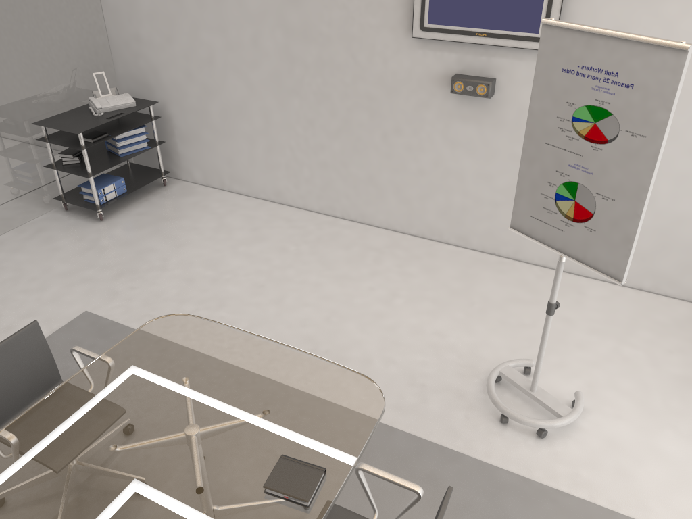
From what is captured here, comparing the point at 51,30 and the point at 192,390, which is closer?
the point at 192,390

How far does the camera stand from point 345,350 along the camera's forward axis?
3.94 metres

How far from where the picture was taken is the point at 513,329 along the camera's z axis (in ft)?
13.5

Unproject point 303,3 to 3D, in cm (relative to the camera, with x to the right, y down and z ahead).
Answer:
(-34, -201, 469)

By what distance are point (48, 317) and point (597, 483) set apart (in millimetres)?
3673

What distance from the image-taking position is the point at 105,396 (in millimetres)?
2587

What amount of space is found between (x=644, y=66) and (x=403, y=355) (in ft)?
7.29

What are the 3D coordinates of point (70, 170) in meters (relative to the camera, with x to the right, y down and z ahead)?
(-2.45, -0.79, 5.34)

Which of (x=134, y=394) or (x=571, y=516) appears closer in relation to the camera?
(x=134, y=394)

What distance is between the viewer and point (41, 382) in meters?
2.97

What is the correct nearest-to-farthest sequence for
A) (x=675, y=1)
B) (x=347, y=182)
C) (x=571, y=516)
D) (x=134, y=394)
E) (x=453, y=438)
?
(x=134, y=394) < (x=571, y=516) < (x=453, y=438) < (x=675, y=1) < (x=347, y=182)

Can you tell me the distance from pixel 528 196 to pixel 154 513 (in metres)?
2.21

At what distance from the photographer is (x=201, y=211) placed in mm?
5648

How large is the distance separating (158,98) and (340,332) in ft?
10.7

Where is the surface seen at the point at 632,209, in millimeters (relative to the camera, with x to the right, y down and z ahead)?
(1239, -217, 2588)

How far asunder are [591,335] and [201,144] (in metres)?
3.96

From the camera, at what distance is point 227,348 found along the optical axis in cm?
285

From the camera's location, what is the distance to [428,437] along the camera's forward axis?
3315 millimetres

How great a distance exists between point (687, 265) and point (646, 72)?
95.4 inches

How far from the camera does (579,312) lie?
4284 millimetres

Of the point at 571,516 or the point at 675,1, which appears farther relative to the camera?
the point at 675,1

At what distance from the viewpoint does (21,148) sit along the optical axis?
207 inches

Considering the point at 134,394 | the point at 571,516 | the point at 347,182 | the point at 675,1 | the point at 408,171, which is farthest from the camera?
the point at 347,182
